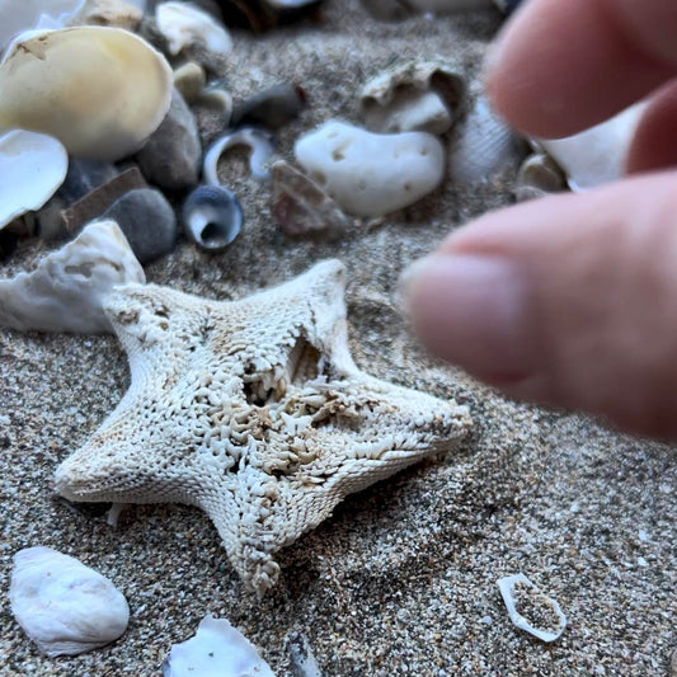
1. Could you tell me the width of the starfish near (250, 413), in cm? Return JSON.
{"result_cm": 4}
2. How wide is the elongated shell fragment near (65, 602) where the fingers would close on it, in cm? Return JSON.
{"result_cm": 1}
